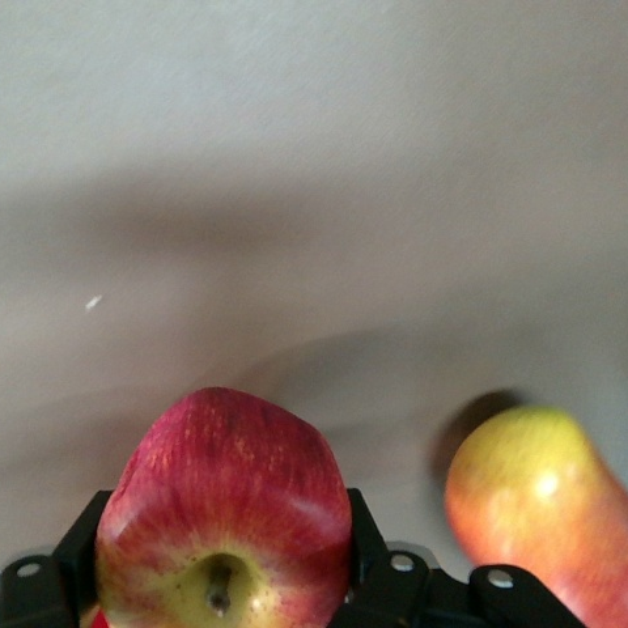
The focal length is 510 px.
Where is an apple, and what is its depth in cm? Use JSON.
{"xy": [224, 504], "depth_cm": 11.8}
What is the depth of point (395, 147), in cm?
16.2
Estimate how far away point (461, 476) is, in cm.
18.3
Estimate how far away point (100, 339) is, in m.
0.172
